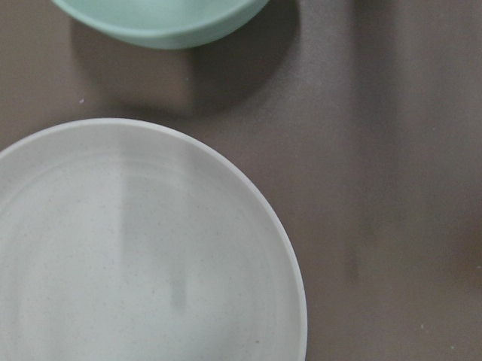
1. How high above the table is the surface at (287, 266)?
around 19 mm
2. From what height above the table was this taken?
around 195 mm
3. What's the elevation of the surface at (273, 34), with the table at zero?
around 0 mm
